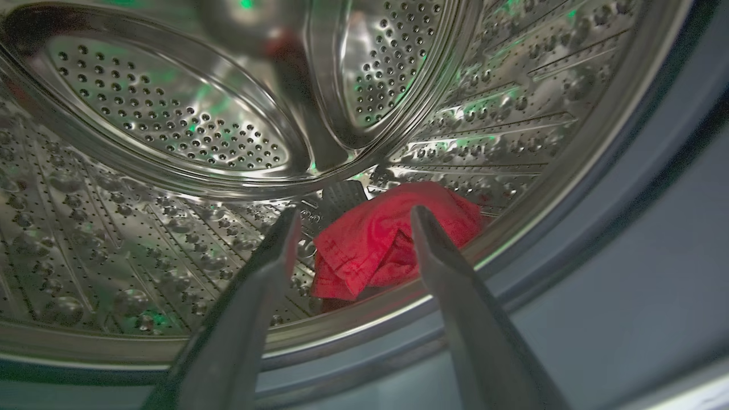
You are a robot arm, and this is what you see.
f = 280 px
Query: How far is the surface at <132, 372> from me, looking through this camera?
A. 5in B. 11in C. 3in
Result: A
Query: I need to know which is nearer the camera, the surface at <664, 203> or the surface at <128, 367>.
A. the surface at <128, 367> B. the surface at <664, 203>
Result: B
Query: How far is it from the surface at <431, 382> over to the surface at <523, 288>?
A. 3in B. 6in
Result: A
